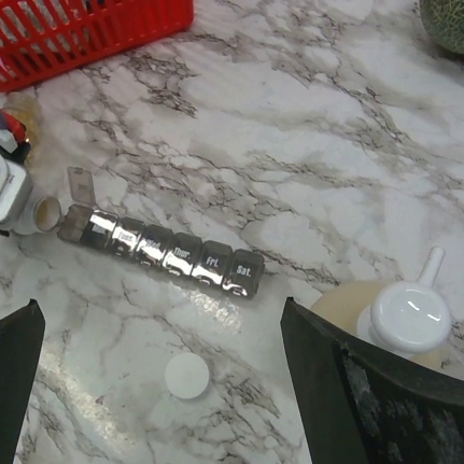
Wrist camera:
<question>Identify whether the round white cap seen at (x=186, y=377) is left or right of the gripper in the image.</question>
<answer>Looks like right.</answer>
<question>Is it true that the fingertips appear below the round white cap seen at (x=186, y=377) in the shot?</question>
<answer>No.</answer>
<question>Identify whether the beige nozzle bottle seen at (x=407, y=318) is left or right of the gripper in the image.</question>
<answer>Looks like right.</answer>
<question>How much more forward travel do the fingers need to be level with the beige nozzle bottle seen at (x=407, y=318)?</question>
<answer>0.8 cm in the pointing direction.</answer>
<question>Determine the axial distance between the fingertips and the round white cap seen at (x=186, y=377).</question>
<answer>7.3 cm in the pointing direction.</answer>
